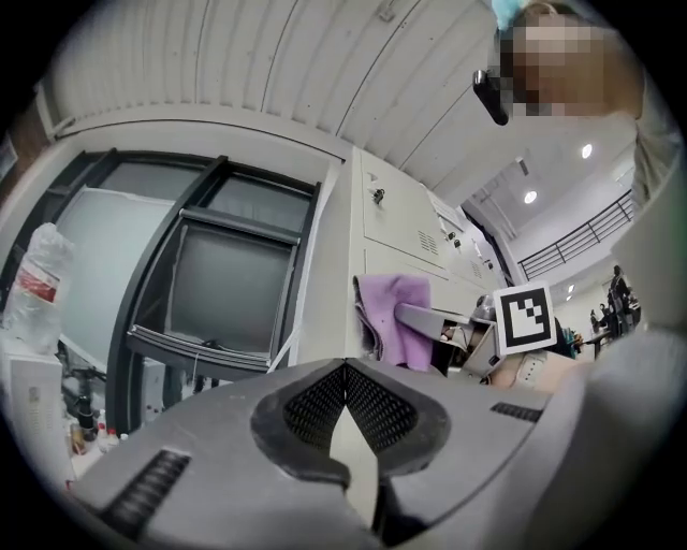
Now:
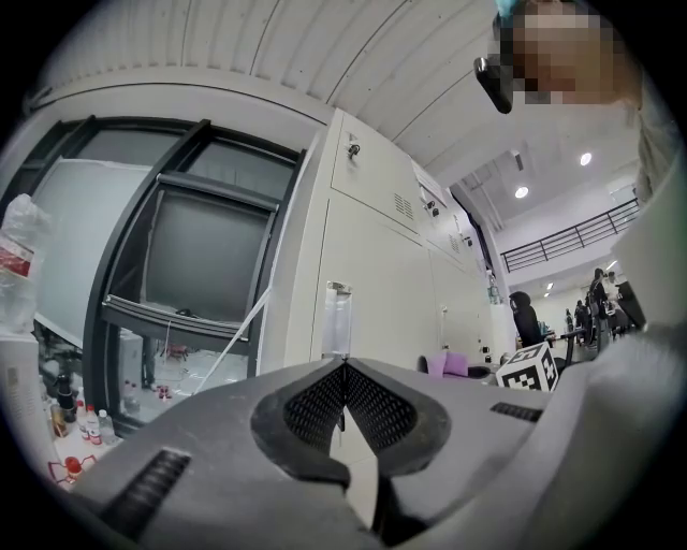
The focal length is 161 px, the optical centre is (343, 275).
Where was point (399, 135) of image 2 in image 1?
[407, 161]
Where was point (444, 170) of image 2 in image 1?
[454, 189]
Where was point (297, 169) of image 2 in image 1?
[314, 201]
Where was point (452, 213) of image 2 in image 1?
[470, 236]
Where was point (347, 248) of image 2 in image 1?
hidden
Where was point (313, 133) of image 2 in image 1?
[327, 166]
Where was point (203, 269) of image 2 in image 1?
[228, 302]
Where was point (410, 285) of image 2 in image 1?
hidden
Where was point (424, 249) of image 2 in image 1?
[451, 283]
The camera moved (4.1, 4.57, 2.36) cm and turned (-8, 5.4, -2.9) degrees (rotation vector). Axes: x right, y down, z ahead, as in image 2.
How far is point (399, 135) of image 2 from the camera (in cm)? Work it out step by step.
In image 1: (407, 161)
Lens distortion: too large to triangulate
Depth by eye ≈ 128.0 cm
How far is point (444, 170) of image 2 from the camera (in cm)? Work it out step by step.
In image 1: (454, 189)
Lens distortion: too large to triangulate
Depth by eye ≈ 134.2 cm
